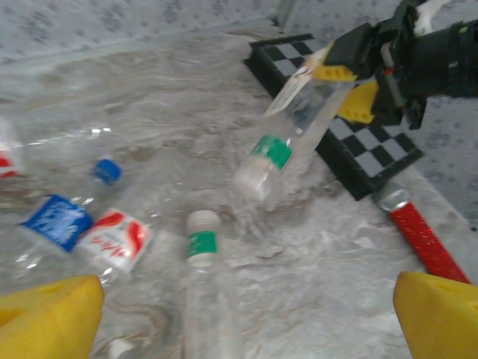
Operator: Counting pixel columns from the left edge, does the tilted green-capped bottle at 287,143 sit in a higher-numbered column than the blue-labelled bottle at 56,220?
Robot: Yes.
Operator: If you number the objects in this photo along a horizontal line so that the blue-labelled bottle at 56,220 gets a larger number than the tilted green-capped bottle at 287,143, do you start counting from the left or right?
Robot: Right.
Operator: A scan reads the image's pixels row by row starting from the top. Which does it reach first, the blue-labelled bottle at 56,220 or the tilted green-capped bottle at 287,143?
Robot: The tilted green-capped bottle.
